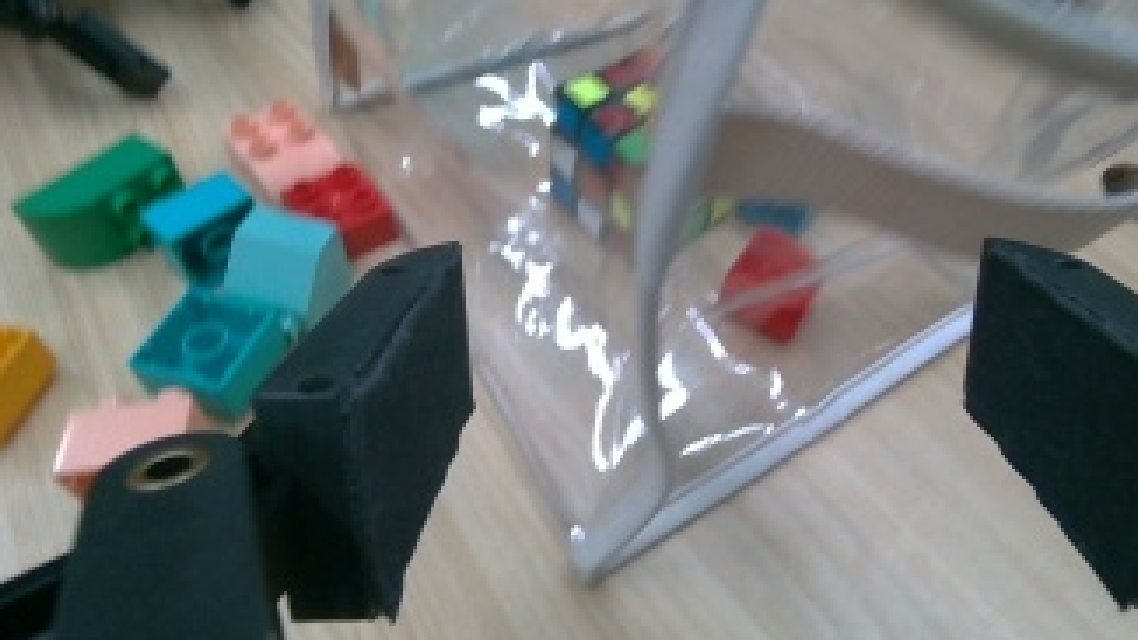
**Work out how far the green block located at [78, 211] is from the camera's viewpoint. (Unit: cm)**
Looks like 26.1 centimeters.

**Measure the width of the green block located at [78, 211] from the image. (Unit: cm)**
Around 3.5 centimeters across.

